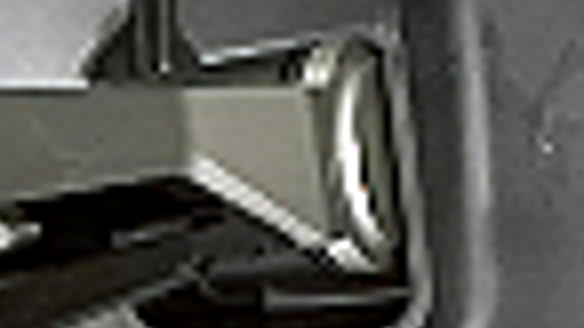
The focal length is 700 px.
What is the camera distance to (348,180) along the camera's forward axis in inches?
13.49

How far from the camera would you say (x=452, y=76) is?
393mm

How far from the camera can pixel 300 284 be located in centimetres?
45.8

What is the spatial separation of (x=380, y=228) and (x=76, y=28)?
28.5 centimetres

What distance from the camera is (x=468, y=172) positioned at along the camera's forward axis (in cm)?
38.8

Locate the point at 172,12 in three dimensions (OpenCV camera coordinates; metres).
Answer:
(-0.080, -0.104, 0.517)

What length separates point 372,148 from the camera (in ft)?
1.174

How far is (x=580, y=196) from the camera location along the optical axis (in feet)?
1.183

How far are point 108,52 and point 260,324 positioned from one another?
208mm

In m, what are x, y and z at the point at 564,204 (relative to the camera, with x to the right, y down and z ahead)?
(0.148, 0.021, 0.364)

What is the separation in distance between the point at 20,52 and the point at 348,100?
30.7 centimetres

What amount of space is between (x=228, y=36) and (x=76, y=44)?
111 millimetres

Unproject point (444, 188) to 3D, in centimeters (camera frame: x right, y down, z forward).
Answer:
(8.7, 1.3, 39.3)

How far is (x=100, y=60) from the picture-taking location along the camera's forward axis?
0.501m

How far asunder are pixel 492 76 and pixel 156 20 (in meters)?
0.244

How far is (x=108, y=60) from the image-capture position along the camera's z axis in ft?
1.636

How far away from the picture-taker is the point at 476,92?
15.24 inches

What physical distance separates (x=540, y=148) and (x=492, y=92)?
0.041 metres
